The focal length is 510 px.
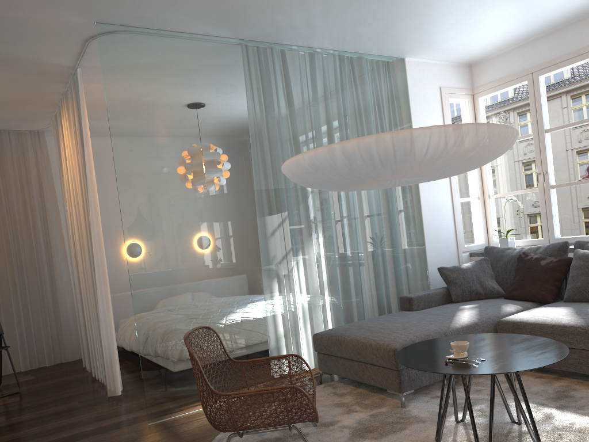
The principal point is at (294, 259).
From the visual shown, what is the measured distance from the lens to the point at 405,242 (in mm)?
4875

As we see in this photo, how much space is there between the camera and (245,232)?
13.1 feet

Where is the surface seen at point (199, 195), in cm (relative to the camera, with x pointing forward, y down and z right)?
(380, -47, -71)

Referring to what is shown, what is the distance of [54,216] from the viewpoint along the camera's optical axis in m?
6.00

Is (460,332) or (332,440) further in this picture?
(460,332)

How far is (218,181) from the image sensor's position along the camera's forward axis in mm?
3884

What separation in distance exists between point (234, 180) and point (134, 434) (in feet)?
6.44

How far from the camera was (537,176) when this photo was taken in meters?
4.89

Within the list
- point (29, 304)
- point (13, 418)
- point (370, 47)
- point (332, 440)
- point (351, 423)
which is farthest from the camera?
point (29, 304)

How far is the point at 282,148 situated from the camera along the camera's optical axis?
165 inches

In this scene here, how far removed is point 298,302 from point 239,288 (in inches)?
21.7

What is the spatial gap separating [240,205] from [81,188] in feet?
5.28

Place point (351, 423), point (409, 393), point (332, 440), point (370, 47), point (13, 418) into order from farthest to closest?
point (370, 47)
point (13, 418)
point (409, 393)
point (351, 423)
point (332, 440)

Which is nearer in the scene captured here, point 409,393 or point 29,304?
point 409,393

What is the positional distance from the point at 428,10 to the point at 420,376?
2.74m

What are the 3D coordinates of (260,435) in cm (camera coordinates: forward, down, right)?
(307, 107, -21)

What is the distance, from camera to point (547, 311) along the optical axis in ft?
12.0

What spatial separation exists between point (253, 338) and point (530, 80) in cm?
359

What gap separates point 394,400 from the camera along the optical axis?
11.2ft

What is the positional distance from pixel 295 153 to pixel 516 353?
2.46m

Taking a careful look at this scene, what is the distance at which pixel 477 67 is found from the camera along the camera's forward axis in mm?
5361

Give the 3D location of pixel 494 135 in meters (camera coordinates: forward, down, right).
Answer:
(2.69, -0.65, 1.06)

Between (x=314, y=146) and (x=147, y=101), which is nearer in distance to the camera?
(x=147, y=101)
